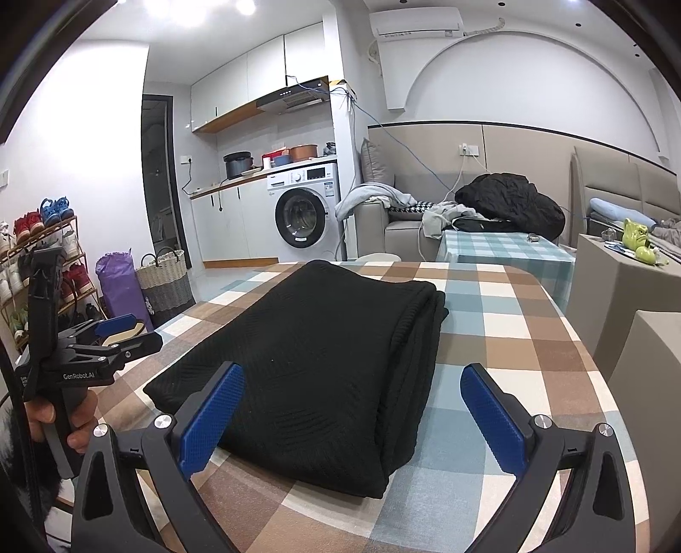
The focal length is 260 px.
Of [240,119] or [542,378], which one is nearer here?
[542,378]

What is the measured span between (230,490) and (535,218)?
1.847 metres

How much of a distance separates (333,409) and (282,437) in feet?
0.138

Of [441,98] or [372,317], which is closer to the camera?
[372,317]

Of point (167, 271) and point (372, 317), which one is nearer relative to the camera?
point (372, 317)

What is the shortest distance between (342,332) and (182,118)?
3.639m

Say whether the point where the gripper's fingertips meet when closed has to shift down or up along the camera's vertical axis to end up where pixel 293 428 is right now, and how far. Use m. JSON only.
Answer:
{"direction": "down", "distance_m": 0.058}

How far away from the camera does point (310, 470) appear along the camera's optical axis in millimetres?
131

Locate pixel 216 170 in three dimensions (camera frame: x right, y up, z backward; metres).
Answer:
(-1.775, 1.597, -2.789)

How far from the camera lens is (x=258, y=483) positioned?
142 millimetres

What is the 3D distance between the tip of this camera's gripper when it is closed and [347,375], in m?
0.089

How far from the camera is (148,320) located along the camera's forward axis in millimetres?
1327

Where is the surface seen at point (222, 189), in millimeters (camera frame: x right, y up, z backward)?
(-1386, 1104, -2389)

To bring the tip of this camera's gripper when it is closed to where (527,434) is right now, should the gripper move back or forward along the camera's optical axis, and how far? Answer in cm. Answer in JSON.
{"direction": "back", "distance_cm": 7.3}

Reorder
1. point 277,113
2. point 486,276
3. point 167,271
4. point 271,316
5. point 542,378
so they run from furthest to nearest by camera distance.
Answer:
point 277,113
point 167,271
point 486,276
point 271,316
point 542,378

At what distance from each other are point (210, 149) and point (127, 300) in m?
2.490

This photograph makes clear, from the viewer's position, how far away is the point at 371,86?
203.6 cm

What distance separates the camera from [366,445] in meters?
0.143

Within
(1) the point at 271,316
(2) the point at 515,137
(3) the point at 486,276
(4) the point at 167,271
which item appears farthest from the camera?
(2) the point at 515,137

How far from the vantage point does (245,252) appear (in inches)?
101.73

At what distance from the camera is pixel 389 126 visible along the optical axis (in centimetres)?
216.1

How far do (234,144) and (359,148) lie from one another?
6.038 ft

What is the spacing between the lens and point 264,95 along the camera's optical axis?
1992mm

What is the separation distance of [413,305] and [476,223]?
4.546ft

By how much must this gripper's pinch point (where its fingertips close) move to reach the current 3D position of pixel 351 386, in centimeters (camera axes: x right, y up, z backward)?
(-0.2, -3.7, -6.7)

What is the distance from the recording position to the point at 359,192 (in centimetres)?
174.3

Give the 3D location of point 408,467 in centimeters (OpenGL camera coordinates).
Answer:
(4.0, -12.5, -15.5)
